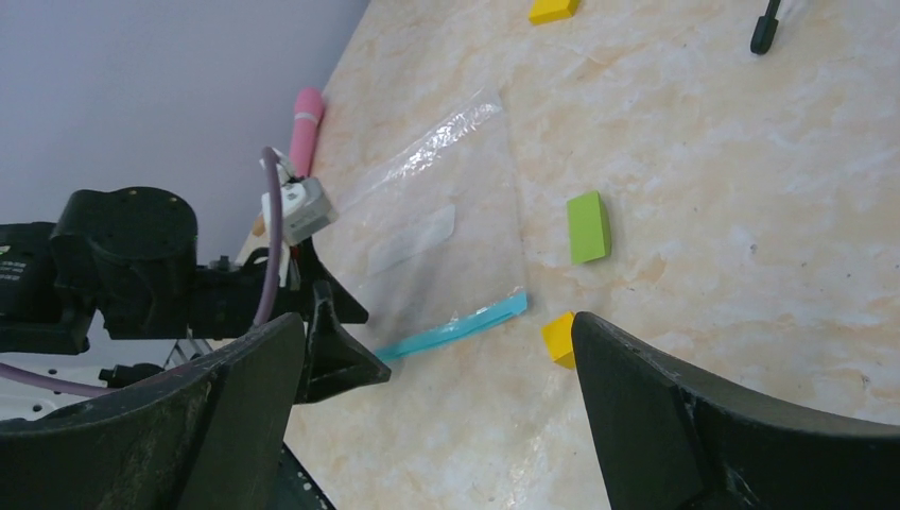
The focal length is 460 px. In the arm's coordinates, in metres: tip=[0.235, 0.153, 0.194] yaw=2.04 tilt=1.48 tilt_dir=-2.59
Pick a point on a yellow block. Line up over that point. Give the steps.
Yellow block: at (557, 329)
Spot straight below the gripper: (639, 427)
Error right in the image ~ -0.031 m
Error up in the image ~ 0.061 m
Image right, in the arm's axes = (cos(yaw), sin(yaw)) = (cos(2.04), sin(2.04)) = (-0.452, 0.892)
Image up, in the arm's axes = (-sin(yaw), cos(yaw)) = (-0.892, -0.452)
Move = error right * image right + error up * image up = -0.031 * (-0.452, 0.892) + 0.061 * (-0.892, -0.452) = (-0.040, -0.055) m
New position = tip + move = (0.235, 0.153) + (-0.040, -0.055) = (0.195, 0.098) m
Distance to move = sqrt((-0.040)**2 + (-0.055)**2) = 0.068 m
Lined up to begin with (within 0.02 m)? 0.068 >= 0.02, so no
